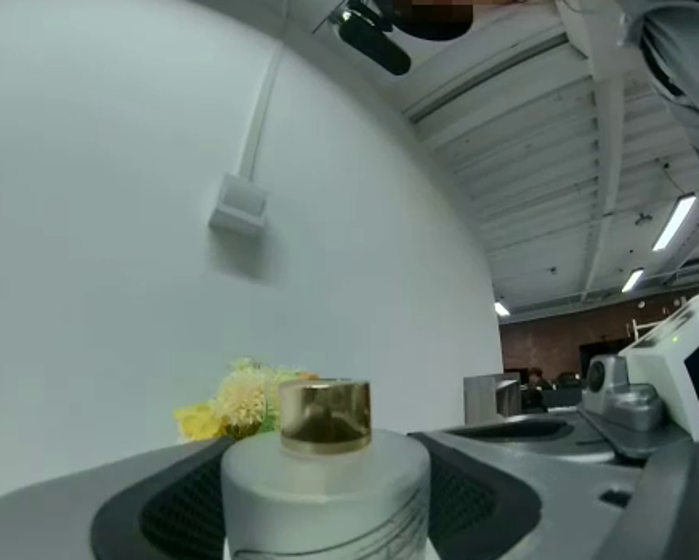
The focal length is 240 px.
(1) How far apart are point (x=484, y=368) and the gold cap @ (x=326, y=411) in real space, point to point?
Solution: 1327 mm
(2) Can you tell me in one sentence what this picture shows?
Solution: A frosted white container with a shiny gold top stands close to the camera on a grey and black surface, with yellow flowers behind it, a white wall, and a large room with a white ceiling and bright lights in the background.
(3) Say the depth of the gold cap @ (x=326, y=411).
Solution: 79 mm
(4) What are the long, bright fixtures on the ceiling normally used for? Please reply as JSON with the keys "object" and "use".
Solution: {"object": "ceiling lights", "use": "lighting up the room"}
